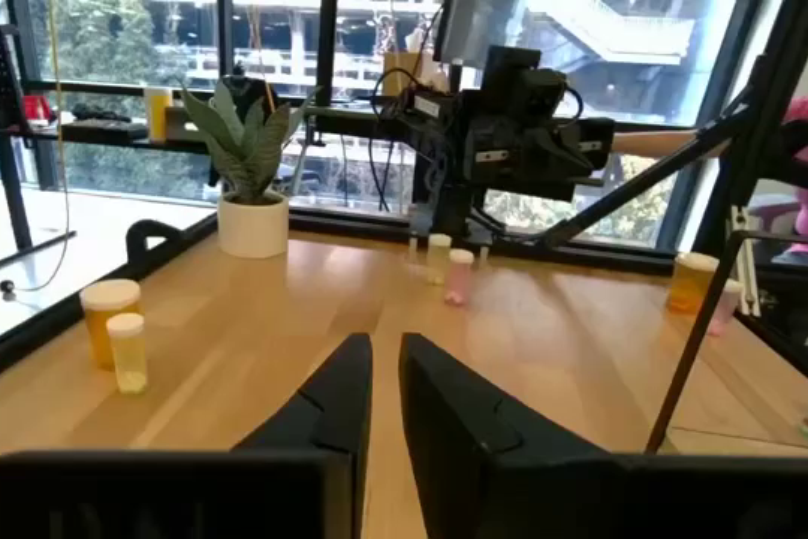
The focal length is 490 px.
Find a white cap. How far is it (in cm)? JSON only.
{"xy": [112, 294], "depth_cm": 39.9}
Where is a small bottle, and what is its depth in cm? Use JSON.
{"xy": [124, 327], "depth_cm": 36.5}
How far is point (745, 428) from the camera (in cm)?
39.1
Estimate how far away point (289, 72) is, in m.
1.97
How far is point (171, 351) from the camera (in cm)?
44.3
